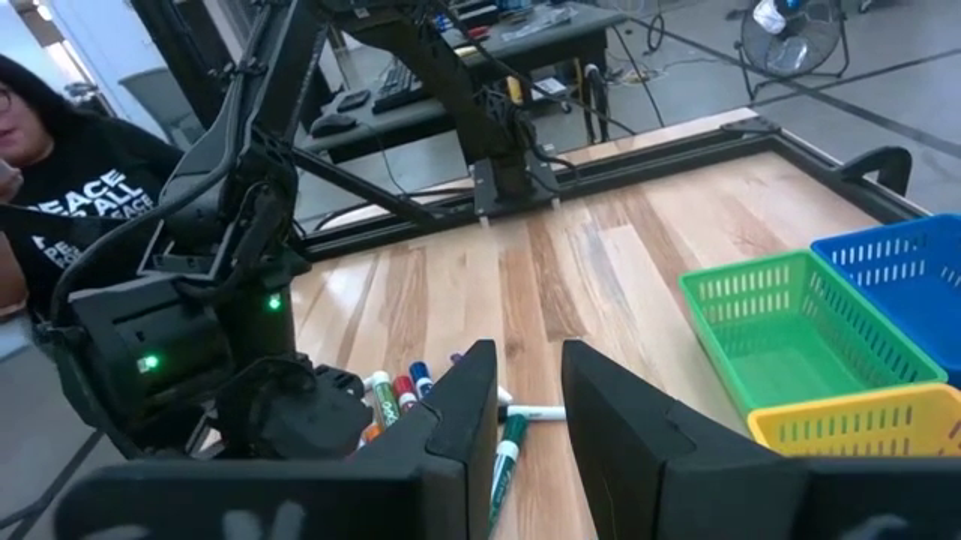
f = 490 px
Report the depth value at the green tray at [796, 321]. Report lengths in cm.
Maybe 41.5 cm.

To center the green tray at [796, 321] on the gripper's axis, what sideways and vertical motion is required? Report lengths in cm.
Go 26.1 cm to the right and 12.9 cm down.

